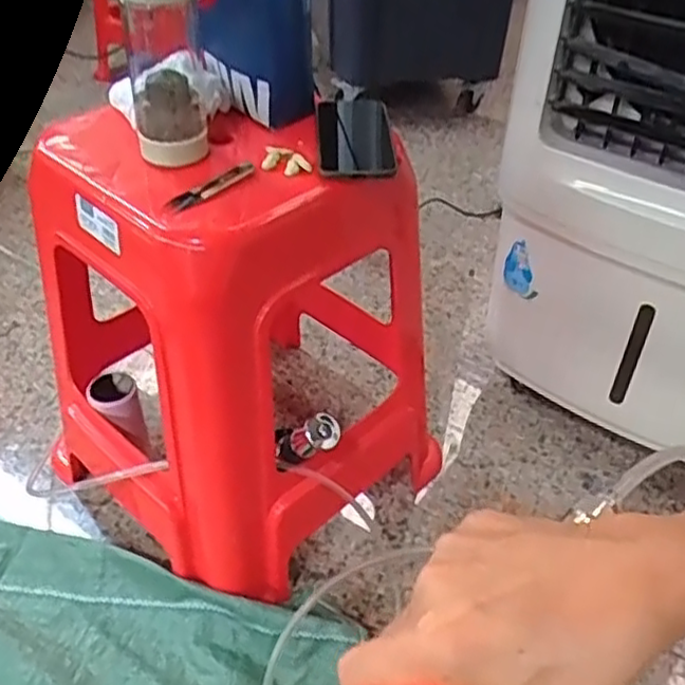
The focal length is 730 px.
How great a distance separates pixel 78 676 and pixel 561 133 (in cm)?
82.5

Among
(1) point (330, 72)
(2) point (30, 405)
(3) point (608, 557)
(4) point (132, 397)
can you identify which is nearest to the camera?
(3) point (608, 557)

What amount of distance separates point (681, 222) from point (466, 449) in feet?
1.48

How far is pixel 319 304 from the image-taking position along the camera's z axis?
1085 millimetres

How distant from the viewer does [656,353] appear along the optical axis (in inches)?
35.46

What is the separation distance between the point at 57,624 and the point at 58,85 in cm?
156.5

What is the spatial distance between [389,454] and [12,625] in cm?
48.6

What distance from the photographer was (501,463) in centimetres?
106.1

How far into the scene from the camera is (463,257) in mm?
1448

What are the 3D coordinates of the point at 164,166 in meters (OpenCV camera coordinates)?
(-0.173, -0.171, 0.710)

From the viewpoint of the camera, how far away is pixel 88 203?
26.62 inches

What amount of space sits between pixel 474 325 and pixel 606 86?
57.7cm

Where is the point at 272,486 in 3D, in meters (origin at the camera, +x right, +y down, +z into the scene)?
(-0.075, 0.155, 0.785)

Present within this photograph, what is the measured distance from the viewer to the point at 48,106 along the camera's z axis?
6.570 ft

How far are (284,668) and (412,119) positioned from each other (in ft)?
4.50

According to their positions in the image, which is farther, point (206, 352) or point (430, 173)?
point (430, 173)

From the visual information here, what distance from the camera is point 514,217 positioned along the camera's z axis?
0.94 m

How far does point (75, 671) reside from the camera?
81.6cm

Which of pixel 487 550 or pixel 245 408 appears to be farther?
pixel 245 408

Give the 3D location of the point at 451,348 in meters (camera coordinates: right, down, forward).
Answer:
(0.188, 0.010, 1.257)

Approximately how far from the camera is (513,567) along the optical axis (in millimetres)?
278

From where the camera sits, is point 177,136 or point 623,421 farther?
point 623,421

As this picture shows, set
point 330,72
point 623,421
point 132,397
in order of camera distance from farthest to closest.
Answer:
point 330,72 → point 623,421 → point 132,397
